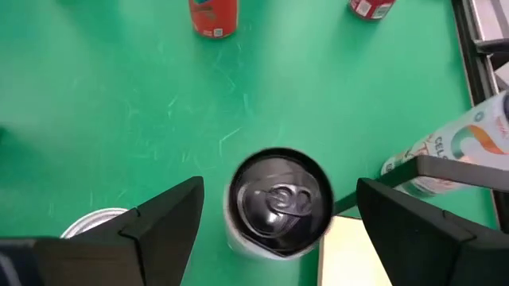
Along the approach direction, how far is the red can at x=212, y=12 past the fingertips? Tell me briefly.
Roughly 10 in ahead of the tips.
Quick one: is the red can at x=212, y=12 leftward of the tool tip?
Yes.
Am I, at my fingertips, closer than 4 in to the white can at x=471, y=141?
No.
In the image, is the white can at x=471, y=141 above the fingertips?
Yes.
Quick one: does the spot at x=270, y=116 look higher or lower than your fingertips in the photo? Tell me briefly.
The spot at x=270, y=116 is higher in the photo.
